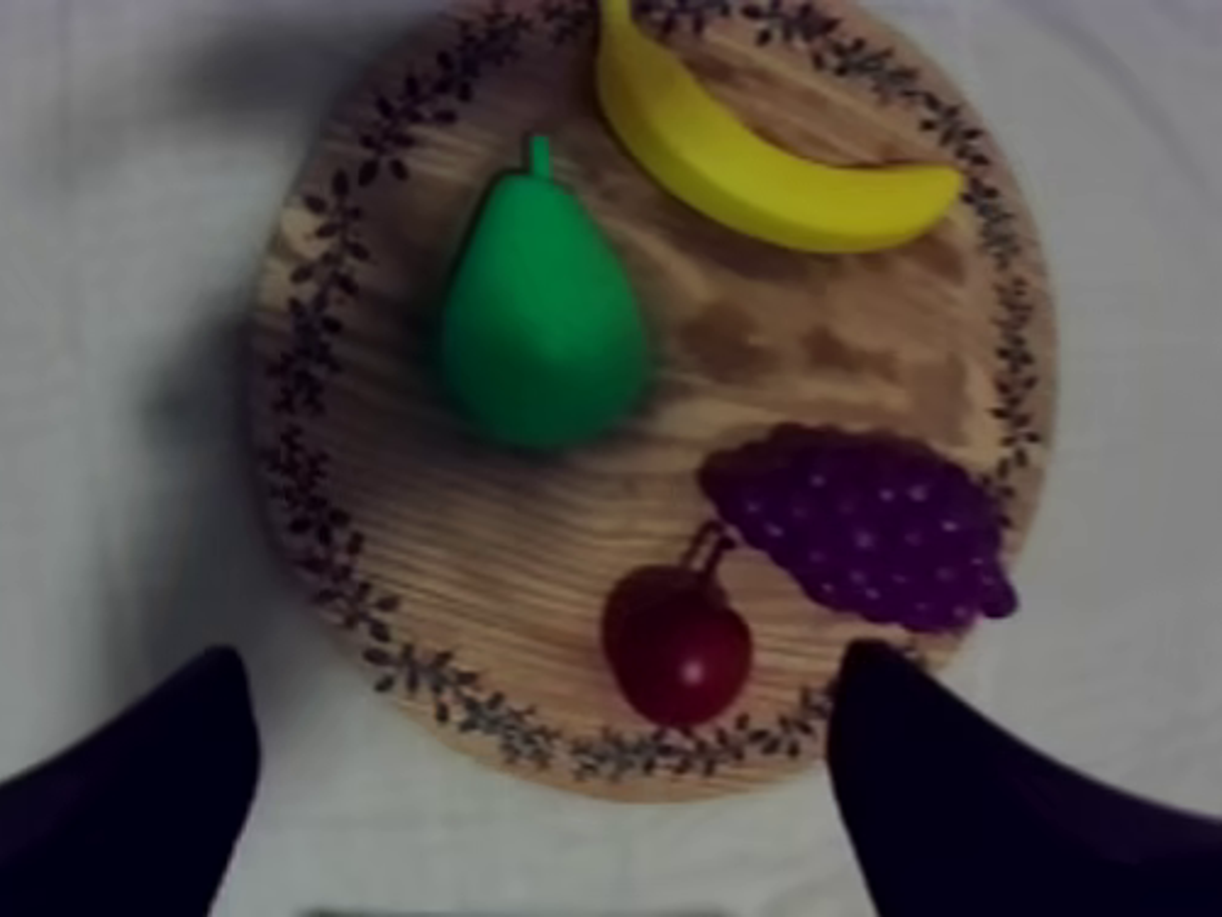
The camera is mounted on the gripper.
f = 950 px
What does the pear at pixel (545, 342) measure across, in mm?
Approx. 59 millimeters
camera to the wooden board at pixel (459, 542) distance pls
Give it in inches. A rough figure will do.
Approx. 12 inches
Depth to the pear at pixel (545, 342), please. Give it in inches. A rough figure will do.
Approx. 10 inches
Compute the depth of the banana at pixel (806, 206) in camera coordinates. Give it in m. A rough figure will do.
Approx. 0.29 meters
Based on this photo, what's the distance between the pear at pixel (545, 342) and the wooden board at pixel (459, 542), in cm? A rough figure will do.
Approx. 8 centimeters
